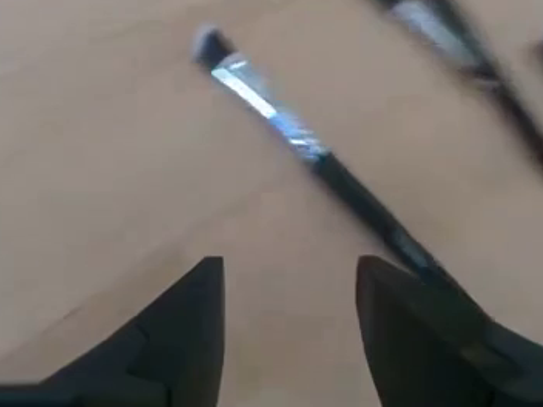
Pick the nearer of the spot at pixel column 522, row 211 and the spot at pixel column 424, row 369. the spot at pixel column 424, row 369
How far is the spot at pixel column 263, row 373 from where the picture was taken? 16.6cm
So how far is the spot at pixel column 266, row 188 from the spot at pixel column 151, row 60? 6.1cm
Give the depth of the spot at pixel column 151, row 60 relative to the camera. 17.5cm
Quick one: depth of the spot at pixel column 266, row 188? 17.7cm
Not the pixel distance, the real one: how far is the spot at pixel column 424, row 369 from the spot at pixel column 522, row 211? 14.6cm
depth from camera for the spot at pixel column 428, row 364 7.6cm
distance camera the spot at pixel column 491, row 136 20.2cm
